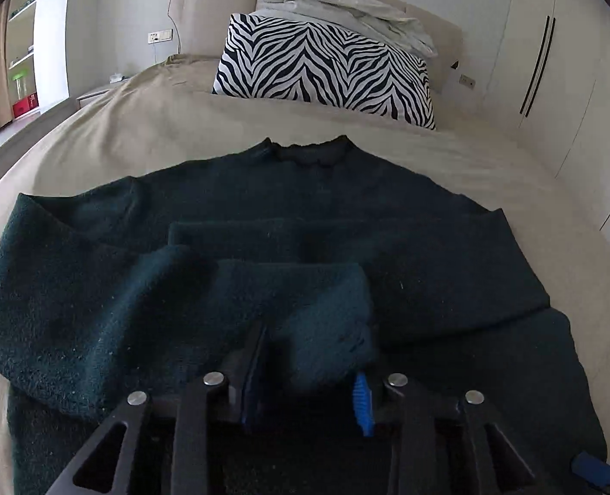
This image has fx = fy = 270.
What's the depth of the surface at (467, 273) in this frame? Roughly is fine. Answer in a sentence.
The distance from the camera to the surface at (467, 273) is 0.20 meters.
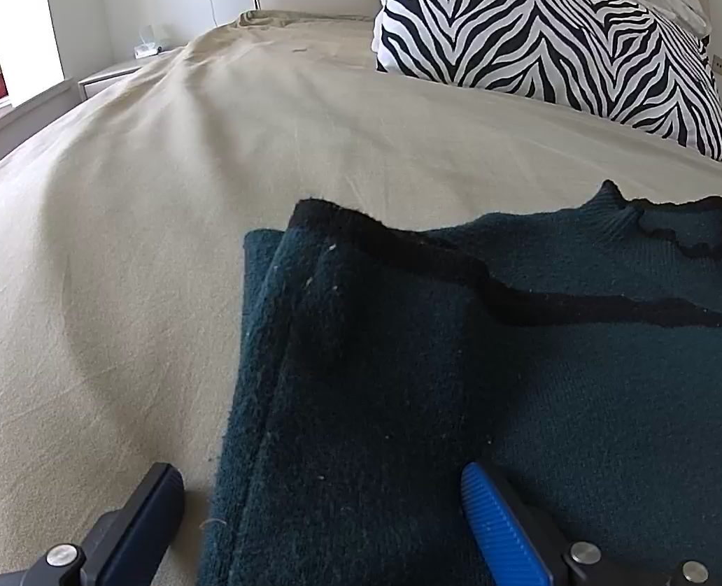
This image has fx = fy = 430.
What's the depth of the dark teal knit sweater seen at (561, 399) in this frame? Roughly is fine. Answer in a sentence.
The distance from the camera to the dark teal knit sweater seen at (561, 399) is 0.12 meters.
